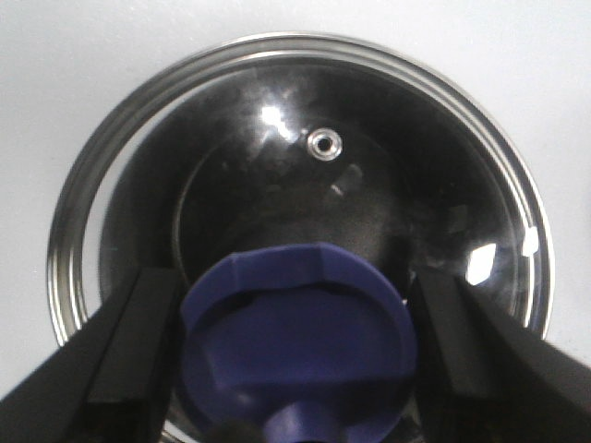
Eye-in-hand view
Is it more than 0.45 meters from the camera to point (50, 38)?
No.
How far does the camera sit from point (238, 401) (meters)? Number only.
0.099
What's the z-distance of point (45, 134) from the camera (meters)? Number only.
0.255
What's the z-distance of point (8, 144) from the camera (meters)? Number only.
0.255
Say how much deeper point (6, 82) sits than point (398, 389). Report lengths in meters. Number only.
0.152
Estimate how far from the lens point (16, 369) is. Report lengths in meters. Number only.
0.269
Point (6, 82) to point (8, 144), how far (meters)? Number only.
0.034
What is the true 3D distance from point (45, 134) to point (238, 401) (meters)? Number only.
0.217
